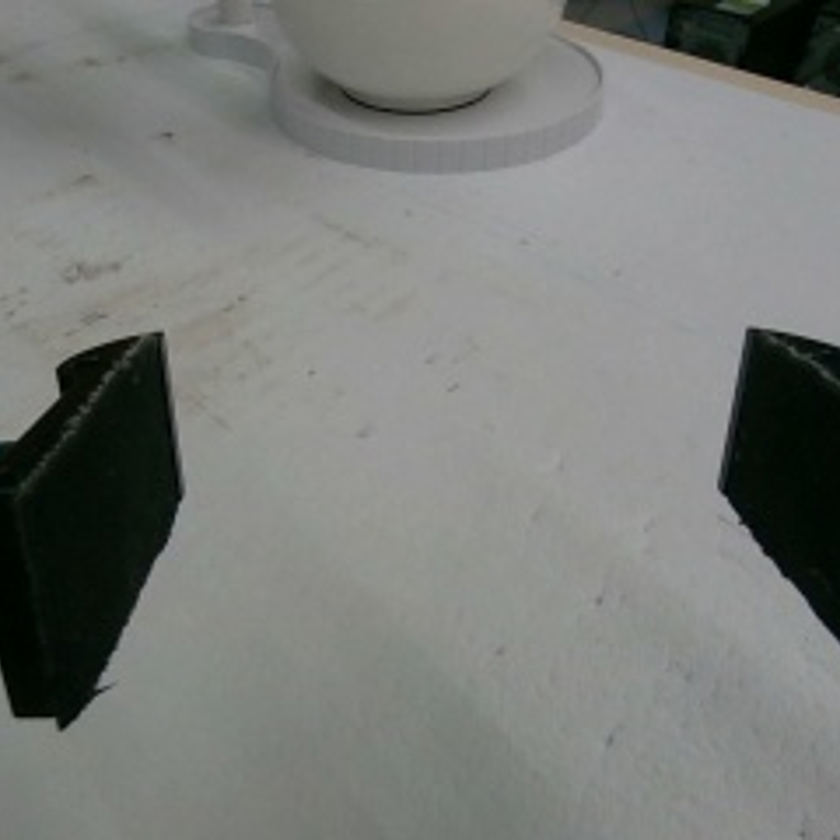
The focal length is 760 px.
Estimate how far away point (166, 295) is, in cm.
27.0
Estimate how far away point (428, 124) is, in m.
0.334
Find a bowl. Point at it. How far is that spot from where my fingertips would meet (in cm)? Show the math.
Where the fingertips would meet: at (451, 463), depth: about 11.2 cm
Bowl: at (414, 57), depth: about 30.8 cm
Ahead = object depth - fingertip depth = 30.8 - 11.2 = 19.6 cm
Right of the fingertips: about 0.1 cm
Down from the fingertips: about -15.3 cm
Straight-line distance = sqrt(ahead^2 + right^2 + down^2) = sqrt(19.6^2 + 0.1^2 + (-15.3)^2) = 24.9 cm
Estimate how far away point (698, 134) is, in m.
0.354
